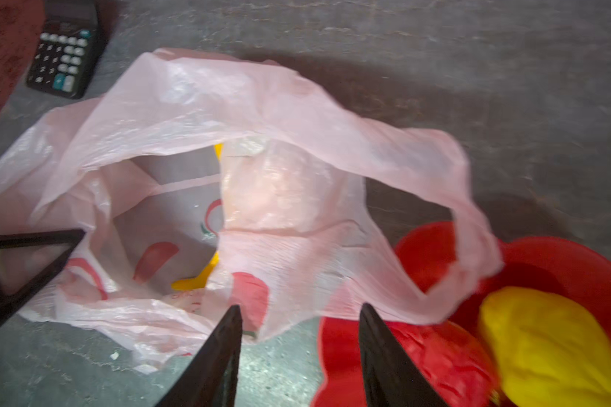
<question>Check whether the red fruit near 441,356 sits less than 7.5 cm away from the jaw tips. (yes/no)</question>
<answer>no</answer>
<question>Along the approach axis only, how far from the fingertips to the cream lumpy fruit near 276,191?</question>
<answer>about 10.3 cm</answer>
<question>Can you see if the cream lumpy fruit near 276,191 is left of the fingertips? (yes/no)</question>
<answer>yes</answer>
